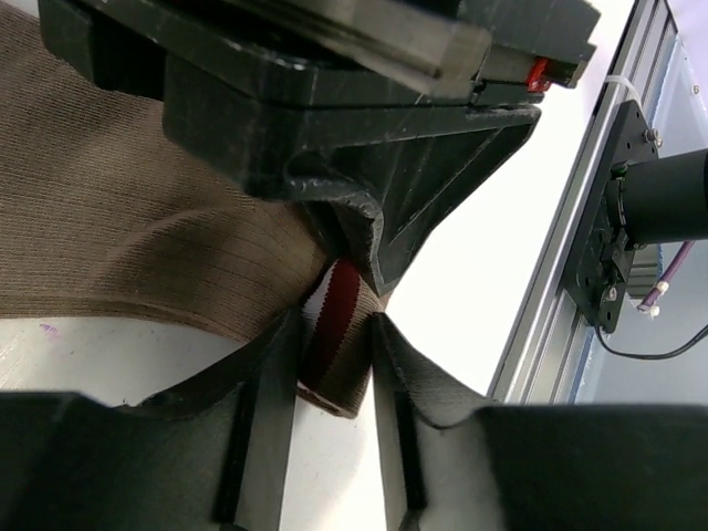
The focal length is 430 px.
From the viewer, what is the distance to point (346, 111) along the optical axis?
53mm

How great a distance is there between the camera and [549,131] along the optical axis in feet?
0.976

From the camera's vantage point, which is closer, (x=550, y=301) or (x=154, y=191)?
(x=154, y=191)

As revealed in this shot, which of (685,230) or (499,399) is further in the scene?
(685,230)

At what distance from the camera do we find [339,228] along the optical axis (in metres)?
0.140

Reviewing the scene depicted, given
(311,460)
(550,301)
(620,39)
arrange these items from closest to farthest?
1. (311,460)
2. (550,301)
3. (620,39)

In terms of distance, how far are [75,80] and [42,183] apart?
0.104ft

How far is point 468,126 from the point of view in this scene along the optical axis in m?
0.086

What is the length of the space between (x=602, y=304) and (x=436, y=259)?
162 millimetres

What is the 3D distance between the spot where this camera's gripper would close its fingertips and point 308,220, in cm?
3.8

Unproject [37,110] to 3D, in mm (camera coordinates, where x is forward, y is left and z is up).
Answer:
(118, 87, 44)

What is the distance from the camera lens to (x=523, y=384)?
0.843ft

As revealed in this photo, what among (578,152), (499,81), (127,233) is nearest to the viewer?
(499,81)

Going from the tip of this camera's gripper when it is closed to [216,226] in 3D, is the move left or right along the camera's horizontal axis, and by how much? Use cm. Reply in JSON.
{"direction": "left", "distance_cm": 3.9}

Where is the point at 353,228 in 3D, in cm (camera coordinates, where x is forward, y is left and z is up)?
(11.2, 0.0, 1.0)

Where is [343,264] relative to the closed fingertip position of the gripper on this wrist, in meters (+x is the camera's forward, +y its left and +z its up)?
(0.000, -0.003, 0.019)

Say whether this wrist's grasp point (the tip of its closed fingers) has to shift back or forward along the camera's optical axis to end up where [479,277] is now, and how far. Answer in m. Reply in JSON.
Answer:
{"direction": "forward", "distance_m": 0.090}

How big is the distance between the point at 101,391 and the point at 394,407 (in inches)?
3.84

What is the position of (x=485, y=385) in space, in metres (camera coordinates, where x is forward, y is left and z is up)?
(0.236, -0.073, -0.064)

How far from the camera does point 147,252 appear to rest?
0.130 m

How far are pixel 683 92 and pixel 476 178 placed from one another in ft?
1.681

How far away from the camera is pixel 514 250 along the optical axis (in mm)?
263

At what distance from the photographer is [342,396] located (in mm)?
141

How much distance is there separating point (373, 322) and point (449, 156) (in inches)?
2.12

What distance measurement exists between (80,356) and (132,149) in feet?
0.209

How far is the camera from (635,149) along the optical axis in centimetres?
36.1

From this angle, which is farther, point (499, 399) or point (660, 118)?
point (660, 118)
